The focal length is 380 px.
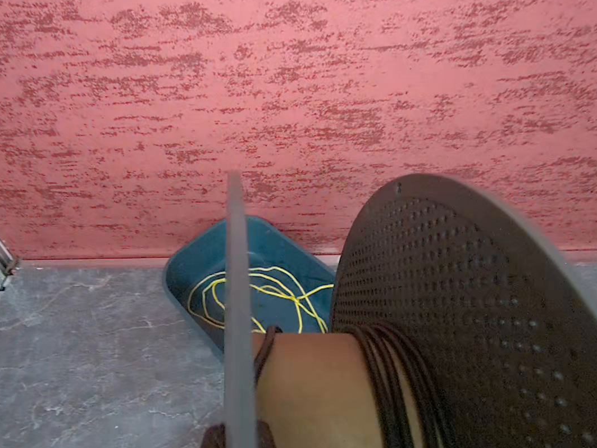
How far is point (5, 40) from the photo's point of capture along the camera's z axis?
1.141 ft

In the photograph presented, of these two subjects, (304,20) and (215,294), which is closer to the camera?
(304,20)

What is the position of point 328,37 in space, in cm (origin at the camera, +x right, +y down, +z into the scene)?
(2.5, -16.6, 37.5)

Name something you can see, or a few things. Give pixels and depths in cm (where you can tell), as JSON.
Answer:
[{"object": "black spool", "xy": [519, 362], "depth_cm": 9.3}, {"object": "cable", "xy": [409, 421]}]

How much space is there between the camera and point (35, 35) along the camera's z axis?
0.35 m

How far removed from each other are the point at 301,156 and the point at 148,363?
0.998 ft

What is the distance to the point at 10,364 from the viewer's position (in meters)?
0.43

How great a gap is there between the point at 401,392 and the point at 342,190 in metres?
0.40

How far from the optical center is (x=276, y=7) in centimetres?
35.1

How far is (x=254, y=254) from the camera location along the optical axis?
543 mm

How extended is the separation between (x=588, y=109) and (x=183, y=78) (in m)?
0.42

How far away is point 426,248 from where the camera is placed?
0.13m

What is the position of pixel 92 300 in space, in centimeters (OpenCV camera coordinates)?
(-29.8, 10.3, 50.3)

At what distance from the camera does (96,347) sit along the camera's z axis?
17.98 inches

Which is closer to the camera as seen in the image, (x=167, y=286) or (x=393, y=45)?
(x=393, y=45)

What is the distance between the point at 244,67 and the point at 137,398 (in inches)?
14.45

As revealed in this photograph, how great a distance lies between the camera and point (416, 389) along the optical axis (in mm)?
118

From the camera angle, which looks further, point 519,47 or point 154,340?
point 154,340
